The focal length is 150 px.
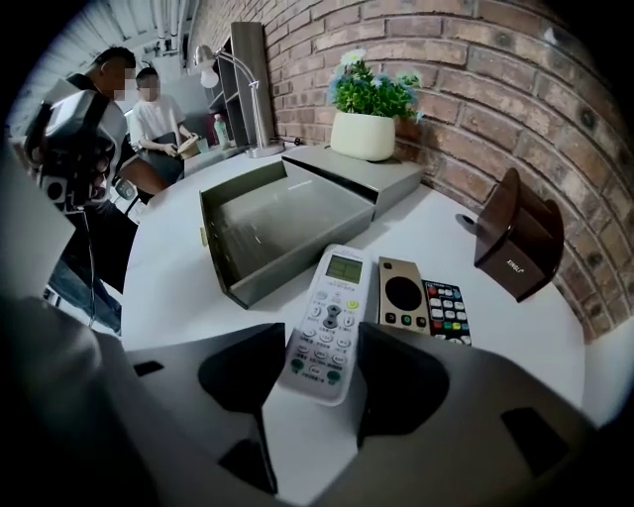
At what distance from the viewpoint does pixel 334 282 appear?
0.389 feet

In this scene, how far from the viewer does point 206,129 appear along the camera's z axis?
971mm

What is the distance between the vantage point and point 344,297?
0.11m

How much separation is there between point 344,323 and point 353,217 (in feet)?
0.35

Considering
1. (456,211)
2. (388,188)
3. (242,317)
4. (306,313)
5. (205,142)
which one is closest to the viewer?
(306,313)

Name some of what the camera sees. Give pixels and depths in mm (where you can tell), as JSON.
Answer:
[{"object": "grey open container", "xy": [296, 260], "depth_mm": 137}, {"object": "grey box", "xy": [362, 169], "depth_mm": 217}, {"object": "desk lamp", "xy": [257, 116]}, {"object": "potted plant", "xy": [364, 130], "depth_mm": 209}, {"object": "brown holder", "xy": [514, 235]}]

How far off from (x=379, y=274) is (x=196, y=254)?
234mm

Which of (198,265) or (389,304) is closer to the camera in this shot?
(389,304)

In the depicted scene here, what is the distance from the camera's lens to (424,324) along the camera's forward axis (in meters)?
0.10

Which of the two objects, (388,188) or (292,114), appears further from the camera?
(292,114)

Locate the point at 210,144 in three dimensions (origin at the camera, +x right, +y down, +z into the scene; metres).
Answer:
(-0.951, -0.945, 0.976)

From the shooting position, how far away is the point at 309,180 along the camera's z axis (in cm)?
25.1

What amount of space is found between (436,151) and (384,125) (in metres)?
0.14

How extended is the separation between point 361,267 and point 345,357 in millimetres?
75

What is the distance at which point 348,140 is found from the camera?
9.33 inches

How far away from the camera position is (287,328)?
0.403 feet

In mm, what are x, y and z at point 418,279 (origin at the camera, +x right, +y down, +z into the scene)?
(96, 27, 131)

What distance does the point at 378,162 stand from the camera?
0.24 m
